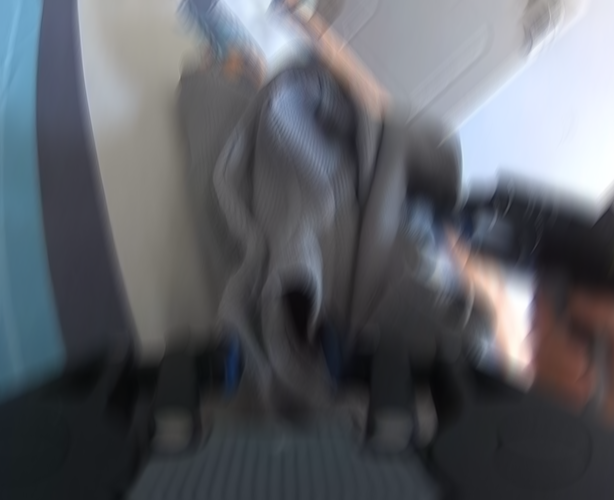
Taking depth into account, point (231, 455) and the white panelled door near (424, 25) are 181 cm apart.
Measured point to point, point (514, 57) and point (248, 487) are 172 cm apart.
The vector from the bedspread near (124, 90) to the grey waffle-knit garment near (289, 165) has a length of 15 cm.
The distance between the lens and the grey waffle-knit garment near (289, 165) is 18 cm.
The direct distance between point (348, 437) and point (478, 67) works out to 169 cm.
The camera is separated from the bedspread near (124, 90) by 22 cm.
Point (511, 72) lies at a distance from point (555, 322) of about 153 cm.
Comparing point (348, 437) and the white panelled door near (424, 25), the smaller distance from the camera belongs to point (348, 437).
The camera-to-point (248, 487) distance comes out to 5 cm.
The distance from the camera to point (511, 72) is 128 cm.
